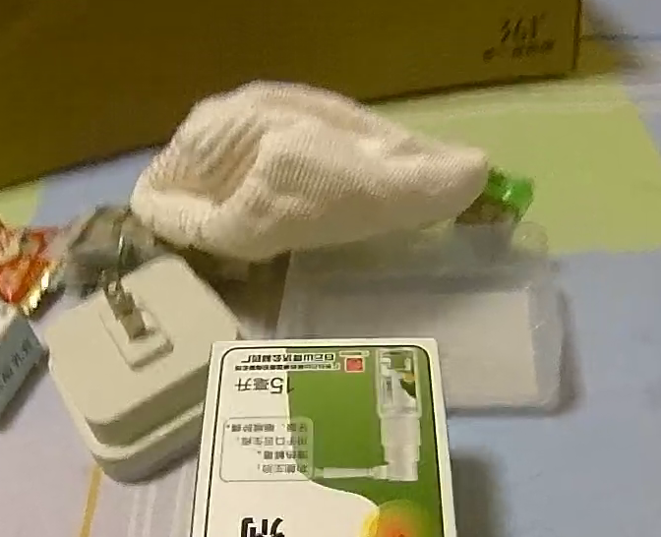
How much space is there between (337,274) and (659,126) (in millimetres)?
180

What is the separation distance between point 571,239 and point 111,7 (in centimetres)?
21.7

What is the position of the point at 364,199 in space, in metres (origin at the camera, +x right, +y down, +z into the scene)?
(0.010, -0.021, 0.221)

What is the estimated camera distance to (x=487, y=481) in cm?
21.1

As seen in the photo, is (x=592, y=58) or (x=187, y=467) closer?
(x=187, y=467)

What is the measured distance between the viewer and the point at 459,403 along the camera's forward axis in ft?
0.76

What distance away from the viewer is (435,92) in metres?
0.36

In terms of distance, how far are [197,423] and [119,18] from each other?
0.616ft

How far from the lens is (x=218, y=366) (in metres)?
0.15

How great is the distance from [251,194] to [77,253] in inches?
3.85

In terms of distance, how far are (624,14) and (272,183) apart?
0.30 metres

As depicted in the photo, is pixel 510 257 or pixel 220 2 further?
pixel 220 2

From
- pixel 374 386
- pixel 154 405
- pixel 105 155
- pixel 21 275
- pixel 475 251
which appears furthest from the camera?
pixel 105 155

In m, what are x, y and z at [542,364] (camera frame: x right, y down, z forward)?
(0.071, 0.031, 0.238)

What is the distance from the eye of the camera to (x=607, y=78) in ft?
1.18

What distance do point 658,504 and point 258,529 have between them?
136 mm

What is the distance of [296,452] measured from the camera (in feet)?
0.45

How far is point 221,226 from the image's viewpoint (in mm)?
224

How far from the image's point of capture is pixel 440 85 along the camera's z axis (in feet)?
1.17

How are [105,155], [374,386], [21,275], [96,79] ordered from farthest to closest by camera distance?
[105,155], [96,79], [21,275], [374,386]

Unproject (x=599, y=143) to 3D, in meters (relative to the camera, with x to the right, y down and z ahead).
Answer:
(0.123, -0.061, 0.321)

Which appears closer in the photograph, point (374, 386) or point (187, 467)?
point (374, 386)

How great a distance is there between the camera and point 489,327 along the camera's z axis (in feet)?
0.83
